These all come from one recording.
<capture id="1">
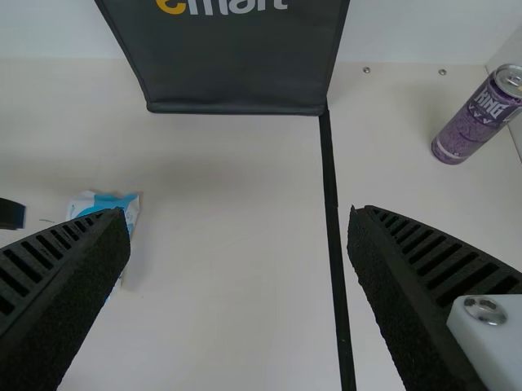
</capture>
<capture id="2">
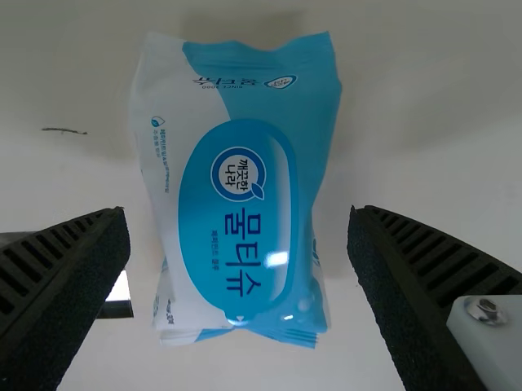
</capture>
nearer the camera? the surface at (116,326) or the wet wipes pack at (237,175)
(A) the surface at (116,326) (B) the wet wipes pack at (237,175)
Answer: B
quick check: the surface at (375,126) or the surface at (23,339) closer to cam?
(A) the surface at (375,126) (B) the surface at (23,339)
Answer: B
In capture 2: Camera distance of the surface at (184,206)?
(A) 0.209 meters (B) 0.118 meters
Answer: B
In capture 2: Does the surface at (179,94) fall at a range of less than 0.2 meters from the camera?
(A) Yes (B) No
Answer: A
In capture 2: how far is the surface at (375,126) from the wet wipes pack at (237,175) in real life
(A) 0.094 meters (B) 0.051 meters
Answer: A
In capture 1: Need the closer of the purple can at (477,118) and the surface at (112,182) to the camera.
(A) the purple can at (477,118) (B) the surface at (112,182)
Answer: A
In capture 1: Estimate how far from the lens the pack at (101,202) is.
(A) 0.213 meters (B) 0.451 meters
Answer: B
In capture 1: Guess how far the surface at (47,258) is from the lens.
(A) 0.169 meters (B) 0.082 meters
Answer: B
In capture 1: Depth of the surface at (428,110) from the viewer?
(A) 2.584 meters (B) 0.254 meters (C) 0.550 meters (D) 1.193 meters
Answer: C
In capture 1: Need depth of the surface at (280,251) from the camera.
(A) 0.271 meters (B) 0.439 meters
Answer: B
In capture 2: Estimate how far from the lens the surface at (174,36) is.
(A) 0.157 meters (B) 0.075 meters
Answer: A
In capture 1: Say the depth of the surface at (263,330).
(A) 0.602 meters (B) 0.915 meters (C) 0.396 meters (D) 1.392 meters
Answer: C
